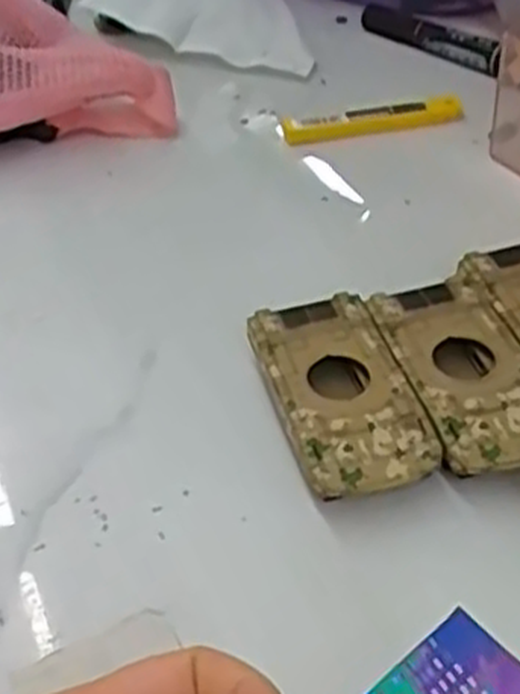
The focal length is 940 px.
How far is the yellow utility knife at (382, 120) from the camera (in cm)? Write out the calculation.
Opposite edges: (281, 133), (462, 106)
Actual size across the view ≈ 10.4 cm
Size in the image = √((462 - 281)² + (133 - 106)²) = 183 px
Depth = focal length · actual size / size in the image = 940 · 10.4 / 183 = 53.4 cm
